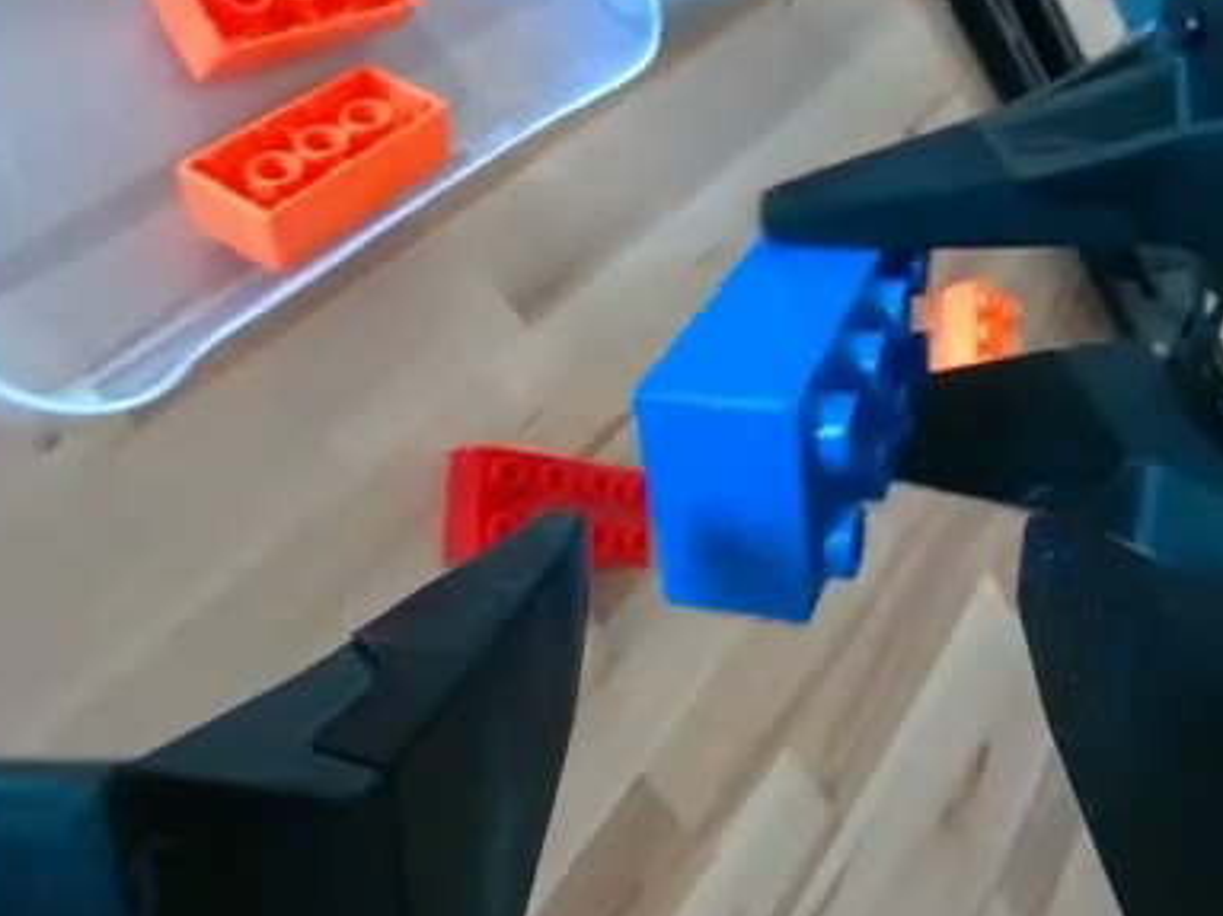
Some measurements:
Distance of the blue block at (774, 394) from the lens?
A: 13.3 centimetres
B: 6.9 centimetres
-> A
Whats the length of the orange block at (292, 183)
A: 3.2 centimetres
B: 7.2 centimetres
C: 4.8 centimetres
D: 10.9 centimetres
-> B
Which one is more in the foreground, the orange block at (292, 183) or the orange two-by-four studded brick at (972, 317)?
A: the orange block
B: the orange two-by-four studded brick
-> A
